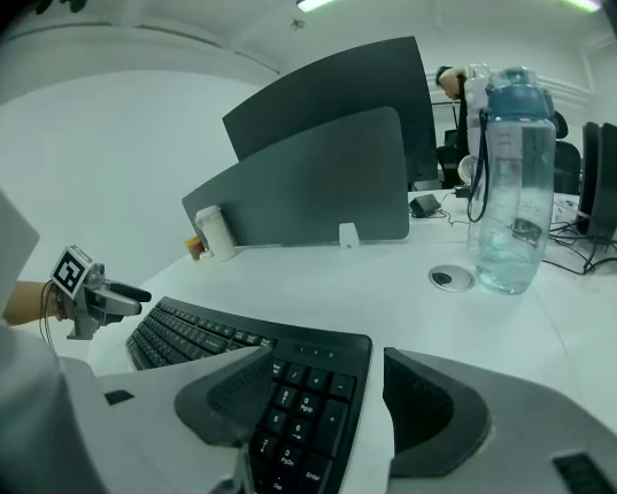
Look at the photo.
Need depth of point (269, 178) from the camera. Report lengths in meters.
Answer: 0.392 m.
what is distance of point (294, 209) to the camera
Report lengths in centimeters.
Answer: 40.1 cm.
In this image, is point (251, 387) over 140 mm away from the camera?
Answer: No.
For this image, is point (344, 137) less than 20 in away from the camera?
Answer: Yes.
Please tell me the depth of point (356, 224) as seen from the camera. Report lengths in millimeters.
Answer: 344 mm.
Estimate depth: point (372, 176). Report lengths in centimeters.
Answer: 28.5 cm.
